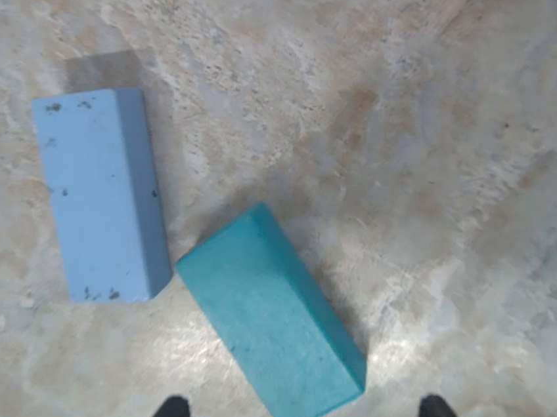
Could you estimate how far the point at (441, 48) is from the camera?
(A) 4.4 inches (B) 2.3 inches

A

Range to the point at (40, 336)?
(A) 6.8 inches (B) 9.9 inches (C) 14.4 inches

A

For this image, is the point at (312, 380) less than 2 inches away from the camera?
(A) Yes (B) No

B

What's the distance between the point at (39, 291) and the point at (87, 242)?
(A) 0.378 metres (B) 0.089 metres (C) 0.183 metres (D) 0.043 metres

D

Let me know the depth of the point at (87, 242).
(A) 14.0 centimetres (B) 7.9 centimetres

A

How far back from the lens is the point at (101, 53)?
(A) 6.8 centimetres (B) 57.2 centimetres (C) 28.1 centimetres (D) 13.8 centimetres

D

